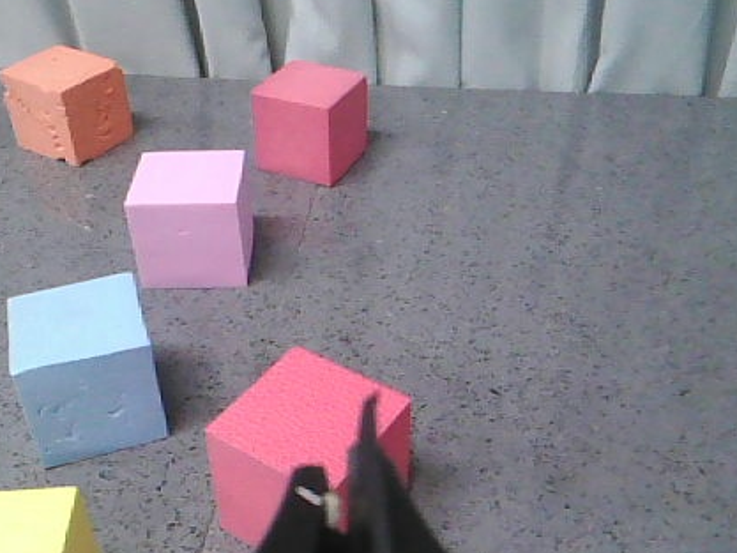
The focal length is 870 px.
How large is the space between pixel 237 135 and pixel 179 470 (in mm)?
331

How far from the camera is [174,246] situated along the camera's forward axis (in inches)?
19.49

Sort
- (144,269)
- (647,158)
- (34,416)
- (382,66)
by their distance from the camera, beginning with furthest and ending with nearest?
(382,66) > (647,158) > (144,269) > (34,416)

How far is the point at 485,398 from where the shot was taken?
442mm

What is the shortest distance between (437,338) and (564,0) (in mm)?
345

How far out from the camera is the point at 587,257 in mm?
541

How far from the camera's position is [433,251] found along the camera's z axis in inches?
21.46

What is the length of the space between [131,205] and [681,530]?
31.9cm

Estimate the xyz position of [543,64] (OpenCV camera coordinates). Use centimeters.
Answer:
(14.3, -17.3, 72.5)

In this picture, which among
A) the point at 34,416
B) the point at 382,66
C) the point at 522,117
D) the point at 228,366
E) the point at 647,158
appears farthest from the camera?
the point at 382,66

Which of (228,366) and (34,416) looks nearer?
(34,416)

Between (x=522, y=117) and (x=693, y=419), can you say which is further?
(x=522, y=117)

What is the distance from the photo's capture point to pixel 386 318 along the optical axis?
491mm

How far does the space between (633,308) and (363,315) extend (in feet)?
0.50

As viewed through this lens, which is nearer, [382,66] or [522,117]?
[522,117]

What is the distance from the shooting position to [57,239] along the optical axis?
0.56m

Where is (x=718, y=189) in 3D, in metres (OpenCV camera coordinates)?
(0.235, -0.058, 0.603)

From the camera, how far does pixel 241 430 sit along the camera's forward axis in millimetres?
340

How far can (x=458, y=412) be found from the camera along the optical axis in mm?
434

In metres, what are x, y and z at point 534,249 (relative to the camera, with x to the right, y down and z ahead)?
(0.103, -0.016, 0.547)

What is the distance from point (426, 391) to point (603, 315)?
0.12 m

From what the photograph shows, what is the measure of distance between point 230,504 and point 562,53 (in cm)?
49.7

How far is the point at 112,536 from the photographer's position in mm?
373
